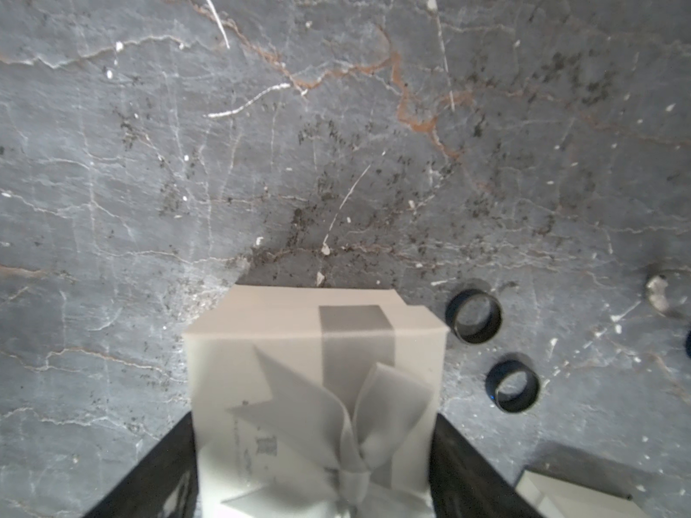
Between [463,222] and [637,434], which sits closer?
[463,222]

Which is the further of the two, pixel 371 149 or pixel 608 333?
pixel 608 333

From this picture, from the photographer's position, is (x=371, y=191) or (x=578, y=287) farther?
(x=578, y=287)

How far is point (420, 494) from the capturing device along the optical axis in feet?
0.28

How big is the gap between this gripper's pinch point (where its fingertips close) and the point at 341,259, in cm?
6.0

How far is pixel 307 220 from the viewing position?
12.0 centimetres

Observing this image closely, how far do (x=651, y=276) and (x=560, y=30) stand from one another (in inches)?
4.41

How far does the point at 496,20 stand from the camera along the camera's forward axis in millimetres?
115

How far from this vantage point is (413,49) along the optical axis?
0.11 meters

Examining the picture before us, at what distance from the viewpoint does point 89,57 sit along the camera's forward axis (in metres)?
0.10

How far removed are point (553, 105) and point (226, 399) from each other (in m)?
0.16

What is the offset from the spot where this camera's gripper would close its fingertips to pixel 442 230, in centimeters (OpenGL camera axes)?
(5.0, 6.2, -3.5)

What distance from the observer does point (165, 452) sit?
7.1 cm

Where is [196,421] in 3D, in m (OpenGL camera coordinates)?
(-0.040, -0.040, -0.074)

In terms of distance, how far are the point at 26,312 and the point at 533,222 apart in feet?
0.72

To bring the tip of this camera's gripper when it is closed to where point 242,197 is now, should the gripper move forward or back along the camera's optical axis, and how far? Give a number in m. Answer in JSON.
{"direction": "forward", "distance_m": 0.019}

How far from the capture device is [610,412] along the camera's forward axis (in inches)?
6.48

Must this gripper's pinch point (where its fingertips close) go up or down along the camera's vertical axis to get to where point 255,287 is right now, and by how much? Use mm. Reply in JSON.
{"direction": "up", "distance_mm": 40}

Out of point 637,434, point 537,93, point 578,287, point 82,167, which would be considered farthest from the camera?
point 637,434

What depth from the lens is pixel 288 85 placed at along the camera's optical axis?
0.355ft

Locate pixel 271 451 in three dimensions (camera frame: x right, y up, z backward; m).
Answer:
(-0.020, -0.048, -0.076)

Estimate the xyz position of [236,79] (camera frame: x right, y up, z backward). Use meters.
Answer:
(-0.041, 0.063, -0.105)

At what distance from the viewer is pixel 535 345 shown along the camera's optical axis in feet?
0.49

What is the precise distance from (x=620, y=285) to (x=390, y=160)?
12.4 centimetres

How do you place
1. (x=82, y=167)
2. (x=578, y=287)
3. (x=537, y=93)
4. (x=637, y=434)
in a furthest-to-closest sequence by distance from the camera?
(x=637, y=434) → (x=578, y=287) → (x=537, y=93) → (x=82, y=167)

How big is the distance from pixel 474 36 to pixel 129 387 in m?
0.20

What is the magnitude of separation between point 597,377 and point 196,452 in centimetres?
18.6
